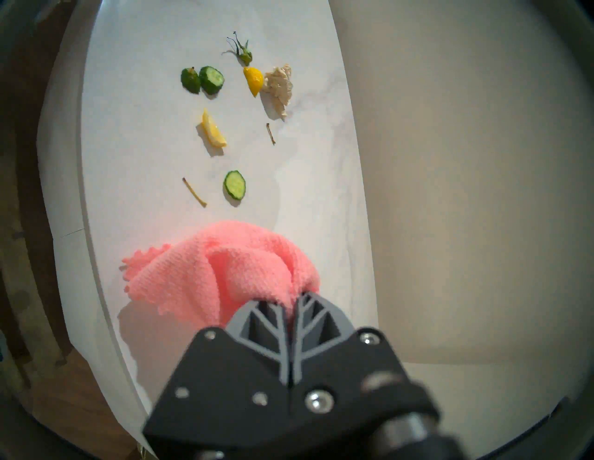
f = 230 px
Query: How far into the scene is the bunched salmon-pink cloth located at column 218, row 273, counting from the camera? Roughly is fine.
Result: 111 millimeters
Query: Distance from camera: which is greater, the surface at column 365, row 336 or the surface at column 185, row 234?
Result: The surface at column 185, row 234
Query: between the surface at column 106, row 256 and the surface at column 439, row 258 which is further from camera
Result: The surface at column 439, row 258
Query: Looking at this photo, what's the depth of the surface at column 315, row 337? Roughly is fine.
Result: 80 millimeters
